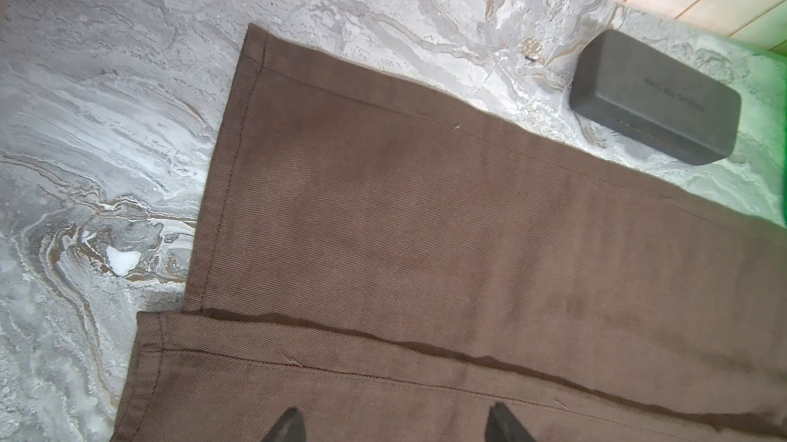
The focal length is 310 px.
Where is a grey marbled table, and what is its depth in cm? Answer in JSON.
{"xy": [78, 150], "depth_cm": 22.0}
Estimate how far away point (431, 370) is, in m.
0.258
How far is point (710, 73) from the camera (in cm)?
33.4
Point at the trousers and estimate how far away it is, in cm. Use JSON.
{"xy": [440, 222], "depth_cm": 26.7}
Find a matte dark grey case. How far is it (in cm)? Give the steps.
Location: (653, 97)
Endpoints: (577, 62), (736, 137)
Apparent size = √((736 − 577)² + (137 − 62)²) = 176 px
Actual size ≈ 16.3 cm
Distance from the camera = focal length × actual size ÷ apparent size = 310 × 16.3 ÷ 176 = 28.7 cm
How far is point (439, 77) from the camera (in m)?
0.275
